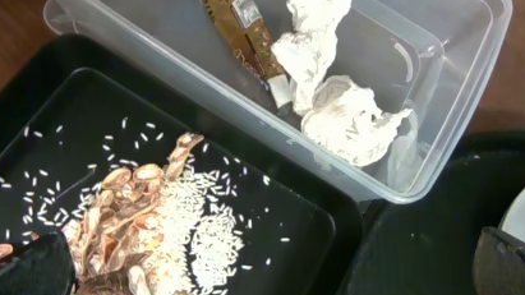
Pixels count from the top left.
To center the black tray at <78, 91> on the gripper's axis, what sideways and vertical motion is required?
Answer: Go 15.9 cm to the left and 6.4 cm down.
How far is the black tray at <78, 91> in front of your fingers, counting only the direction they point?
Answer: Approximately 23.3 cm.
